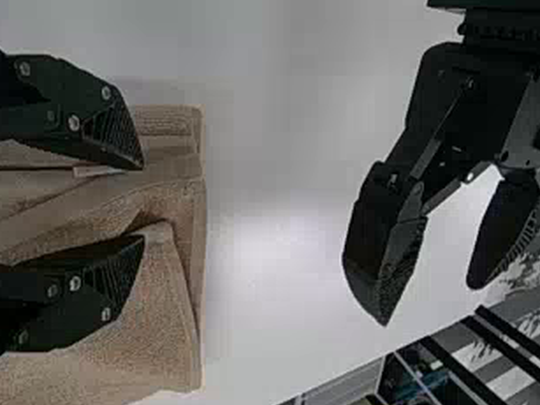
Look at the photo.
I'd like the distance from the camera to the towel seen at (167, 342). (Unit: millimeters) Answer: 281 millimeters
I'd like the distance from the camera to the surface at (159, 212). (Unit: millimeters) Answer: 241 millimeters
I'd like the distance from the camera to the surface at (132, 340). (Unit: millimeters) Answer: 271 millimeters
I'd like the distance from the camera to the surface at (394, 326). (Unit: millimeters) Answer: 479 millimeters
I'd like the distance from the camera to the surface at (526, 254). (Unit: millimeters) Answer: 2507 millimeters
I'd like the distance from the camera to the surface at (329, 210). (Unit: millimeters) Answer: 348 millimeters
